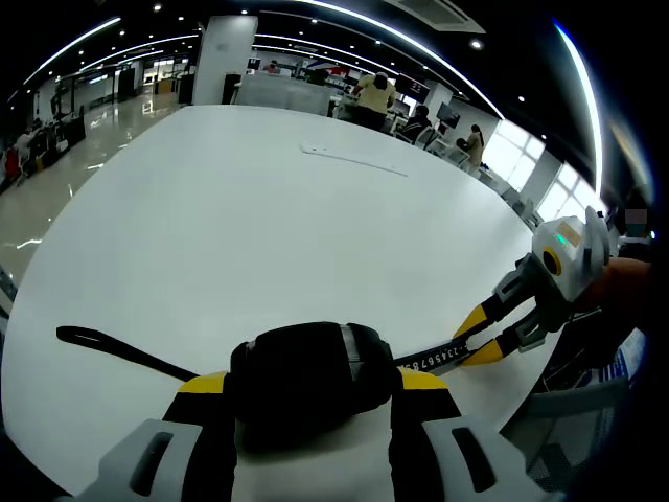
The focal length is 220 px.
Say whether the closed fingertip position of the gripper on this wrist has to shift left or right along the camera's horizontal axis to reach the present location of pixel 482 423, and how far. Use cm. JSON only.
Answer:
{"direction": "right", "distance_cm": 5.7}

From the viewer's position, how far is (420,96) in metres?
4.005

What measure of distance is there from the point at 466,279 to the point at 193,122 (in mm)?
734

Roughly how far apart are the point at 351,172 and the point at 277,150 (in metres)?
0.153

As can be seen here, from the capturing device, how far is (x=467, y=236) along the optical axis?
1.184 ft

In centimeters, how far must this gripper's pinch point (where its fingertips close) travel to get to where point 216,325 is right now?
9.7

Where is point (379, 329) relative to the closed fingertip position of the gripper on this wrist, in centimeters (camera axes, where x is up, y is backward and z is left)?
(0.0, -7.5, -4.8)

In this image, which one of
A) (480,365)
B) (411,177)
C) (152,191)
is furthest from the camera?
(411,177)

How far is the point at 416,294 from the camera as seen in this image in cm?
22.9

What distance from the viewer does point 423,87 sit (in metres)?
3.892

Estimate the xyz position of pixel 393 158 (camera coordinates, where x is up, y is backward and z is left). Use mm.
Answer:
(297, -545, -196)

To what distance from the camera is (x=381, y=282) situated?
0.227 metres

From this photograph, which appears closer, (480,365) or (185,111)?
(480,365)

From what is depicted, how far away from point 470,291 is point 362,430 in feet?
0.773

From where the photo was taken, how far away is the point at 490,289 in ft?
0.905

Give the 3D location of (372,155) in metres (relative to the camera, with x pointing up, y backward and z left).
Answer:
(0.279, -0.504, -0.125)

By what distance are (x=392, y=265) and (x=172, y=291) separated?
0.231 meters

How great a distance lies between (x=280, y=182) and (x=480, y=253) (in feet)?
1.214

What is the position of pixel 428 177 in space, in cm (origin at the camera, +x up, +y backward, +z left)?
(24.2, -52.7, -28.8)

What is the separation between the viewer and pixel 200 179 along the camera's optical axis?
0.898 ft

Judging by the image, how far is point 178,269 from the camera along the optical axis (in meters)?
0.177

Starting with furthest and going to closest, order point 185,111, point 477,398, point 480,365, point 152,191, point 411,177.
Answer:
point 185,111 → point 411,177 → point 152,191 → point 480,365 → point 477,398

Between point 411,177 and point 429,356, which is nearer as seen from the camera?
point 429,356

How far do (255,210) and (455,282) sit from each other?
0.274 metres

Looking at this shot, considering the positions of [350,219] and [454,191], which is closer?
[350,219]

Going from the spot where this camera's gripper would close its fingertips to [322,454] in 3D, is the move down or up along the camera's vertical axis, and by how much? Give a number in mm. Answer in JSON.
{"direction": "down", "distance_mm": 73}

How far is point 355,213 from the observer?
0.299 meters
